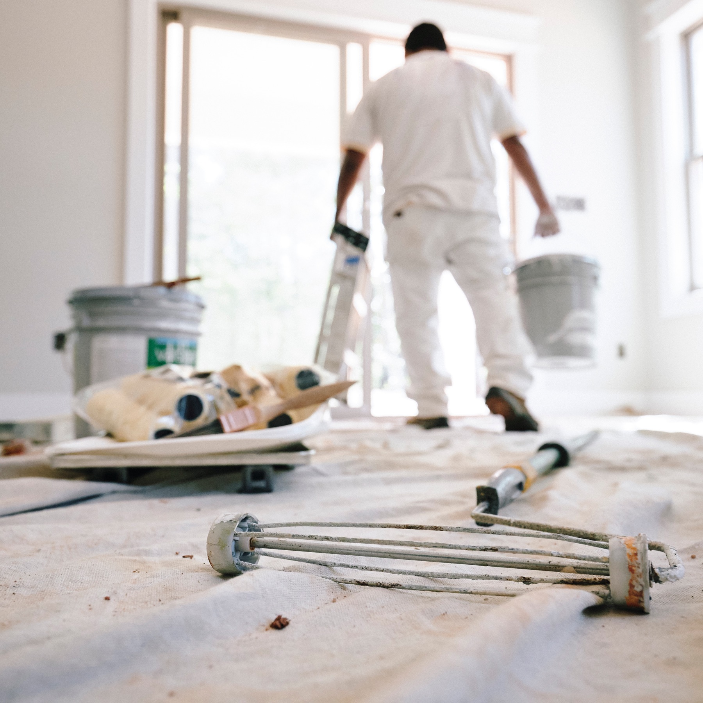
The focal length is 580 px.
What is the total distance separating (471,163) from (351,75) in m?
1.77

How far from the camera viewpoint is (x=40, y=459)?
122 cm

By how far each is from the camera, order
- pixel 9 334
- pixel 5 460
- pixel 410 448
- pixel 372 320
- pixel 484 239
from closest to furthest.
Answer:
pixel 5 460 → pixel 410 448 → pixel 484 239 → pixel 9 334 → pixel 372 320

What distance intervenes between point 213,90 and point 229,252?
1.03 m

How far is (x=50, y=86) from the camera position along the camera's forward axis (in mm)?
3012

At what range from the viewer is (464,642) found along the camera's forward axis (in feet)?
1.10

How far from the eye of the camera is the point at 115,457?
0.99 meters

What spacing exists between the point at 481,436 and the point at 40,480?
1250mm

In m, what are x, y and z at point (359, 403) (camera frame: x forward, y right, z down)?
(3.43, 0.05, 0.31)

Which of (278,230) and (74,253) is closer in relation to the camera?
(74,253)

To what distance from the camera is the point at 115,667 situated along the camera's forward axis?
1.21 feet

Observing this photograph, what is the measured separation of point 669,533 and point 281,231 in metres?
3.12

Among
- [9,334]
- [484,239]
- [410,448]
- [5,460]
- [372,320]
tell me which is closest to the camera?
[5,460]

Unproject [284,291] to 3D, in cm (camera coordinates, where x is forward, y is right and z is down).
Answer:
(356, -42, -37)

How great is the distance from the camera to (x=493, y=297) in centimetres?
212

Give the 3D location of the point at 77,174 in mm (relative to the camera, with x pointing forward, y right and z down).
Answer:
(3020, -1439, -927)

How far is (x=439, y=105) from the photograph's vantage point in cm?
210

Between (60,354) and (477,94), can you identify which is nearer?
(477,94)

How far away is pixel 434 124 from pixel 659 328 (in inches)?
94.6

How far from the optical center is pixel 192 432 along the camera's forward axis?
1.03 metres

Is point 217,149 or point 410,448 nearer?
point 410,448

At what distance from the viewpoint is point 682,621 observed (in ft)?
1.47

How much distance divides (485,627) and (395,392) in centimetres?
337
